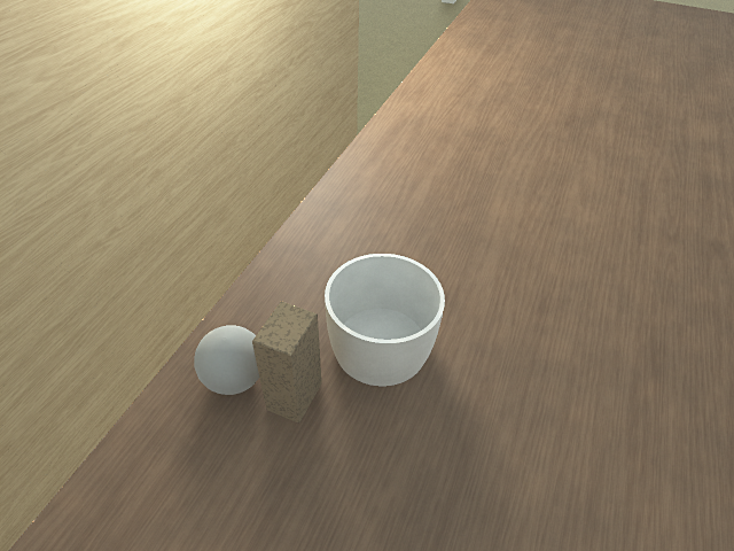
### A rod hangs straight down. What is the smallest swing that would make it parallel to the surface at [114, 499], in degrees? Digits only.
90

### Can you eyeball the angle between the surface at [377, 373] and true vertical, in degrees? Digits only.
7

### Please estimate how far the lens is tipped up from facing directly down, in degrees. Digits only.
44

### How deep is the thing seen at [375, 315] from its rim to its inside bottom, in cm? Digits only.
7

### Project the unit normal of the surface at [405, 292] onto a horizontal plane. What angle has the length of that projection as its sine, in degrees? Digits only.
85

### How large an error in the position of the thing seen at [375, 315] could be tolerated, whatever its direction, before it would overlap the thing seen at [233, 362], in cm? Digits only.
6

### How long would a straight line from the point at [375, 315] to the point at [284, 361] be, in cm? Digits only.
15

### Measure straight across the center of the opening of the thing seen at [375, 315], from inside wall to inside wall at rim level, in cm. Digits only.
9

